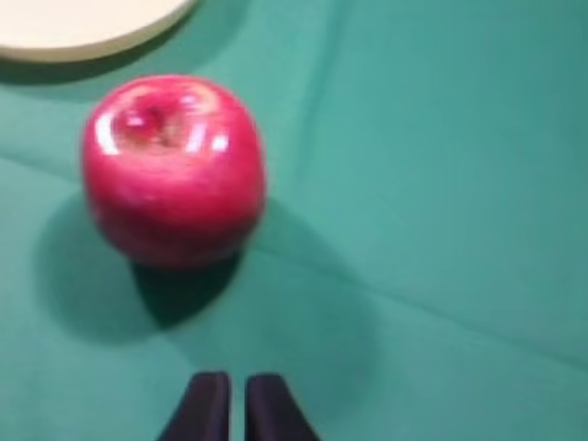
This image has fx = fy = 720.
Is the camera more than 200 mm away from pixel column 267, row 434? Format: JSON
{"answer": false}

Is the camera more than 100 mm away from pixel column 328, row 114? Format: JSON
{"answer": true}

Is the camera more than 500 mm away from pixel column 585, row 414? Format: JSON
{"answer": false}

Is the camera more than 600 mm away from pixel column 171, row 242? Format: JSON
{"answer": false}

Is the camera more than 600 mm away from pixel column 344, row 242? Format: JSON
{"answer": false}

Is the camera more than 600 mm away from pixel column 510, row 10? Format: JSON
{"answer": false}

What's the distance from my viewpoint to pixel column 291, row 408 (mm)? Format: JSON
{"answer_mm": 104}

